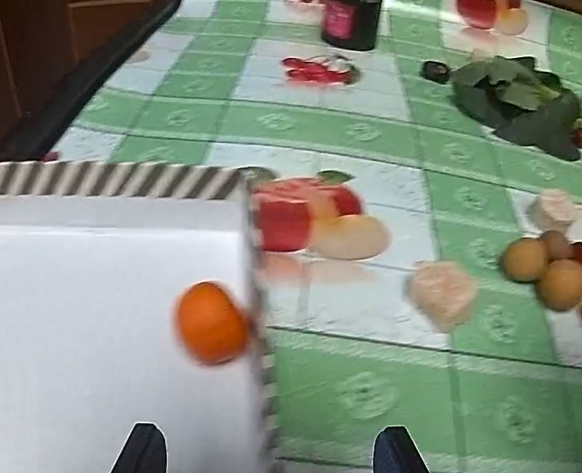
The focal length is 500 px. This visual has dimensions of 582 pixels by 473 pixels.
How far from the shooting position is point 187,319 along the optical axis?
0.579 ft

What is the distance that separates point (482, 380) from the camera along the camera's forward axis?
0.659 feet

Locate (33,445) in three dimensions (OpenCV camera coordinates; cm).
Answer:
(-9.2, 7.2, 15.1)

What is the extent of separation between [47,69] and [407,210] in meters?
1.308

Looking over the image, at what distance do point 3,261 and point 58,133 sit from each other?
12.8 cm

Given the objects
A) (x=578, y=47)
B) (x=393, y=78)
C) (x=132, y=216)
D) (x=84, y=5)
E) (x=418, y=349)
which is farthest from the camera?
(x=84, y=5)

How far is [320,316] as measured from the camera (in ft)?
0.719

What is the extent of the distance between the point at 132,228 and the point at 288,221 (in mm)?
80

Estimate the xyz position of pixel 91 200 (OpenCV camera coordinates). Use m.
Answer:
(-0.094, -0.019, 0.227)

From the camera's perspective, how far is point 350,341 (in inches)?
8.31

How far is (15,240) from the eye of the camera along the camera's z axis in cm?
22.2

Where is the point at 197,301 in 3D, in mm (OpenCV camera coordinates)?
(-34, 23, 177)

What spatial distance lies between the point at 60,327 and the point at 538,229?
26.8 cm

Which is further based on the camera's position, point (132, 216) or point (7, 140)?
point (7, 140)

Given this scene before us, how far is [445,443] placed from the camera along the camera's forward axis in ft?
0.580

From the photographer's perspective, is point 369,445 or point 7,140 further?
point 7,140

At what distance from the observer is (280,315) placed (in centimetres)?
21.7

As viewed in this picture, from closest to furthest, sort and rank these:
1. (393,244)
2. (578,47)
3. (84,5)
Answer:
1. (393,244)
2. (578,47)
3. (84,5)

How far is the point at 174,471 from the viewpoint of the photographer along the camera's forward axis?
0.155m

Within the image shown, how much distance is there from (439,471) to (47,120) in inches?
12.71

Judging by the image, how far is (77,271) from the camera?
0.214 m

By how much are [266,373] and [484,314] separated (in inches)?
5.00

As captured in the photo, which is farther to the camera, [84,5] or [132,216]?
[84,5]
